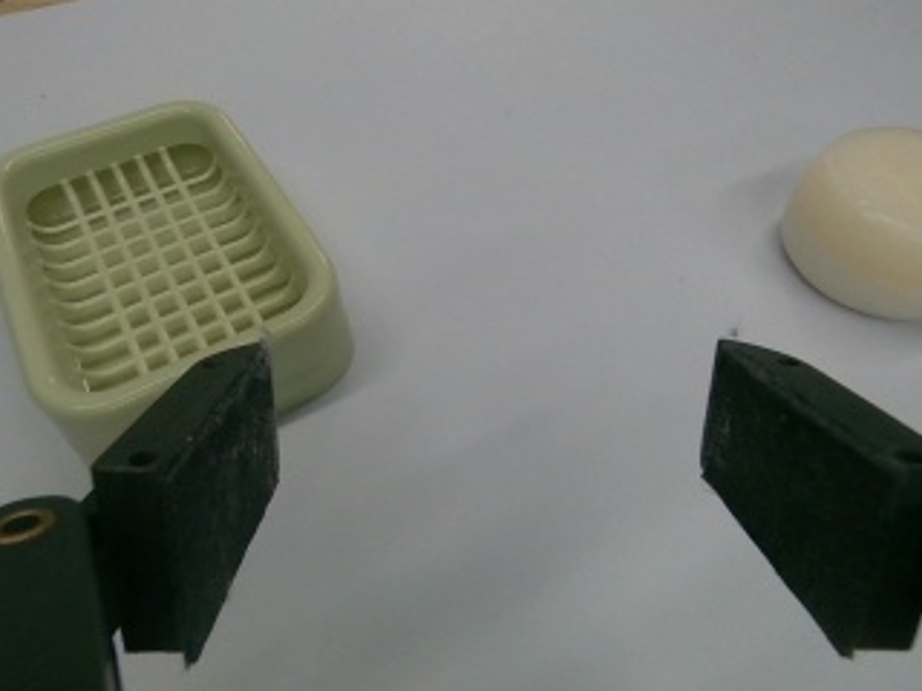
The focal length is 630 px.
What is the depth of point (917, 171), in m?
0.199
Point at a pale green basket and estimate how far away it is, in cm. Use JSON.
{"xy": [157, 254], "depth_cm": 20.2}
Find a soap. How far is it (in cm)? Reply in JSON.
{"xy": [911, 211], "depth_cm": 19.1}
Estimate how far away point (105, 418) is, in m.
0.154
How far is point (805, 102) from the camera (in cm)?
28.2
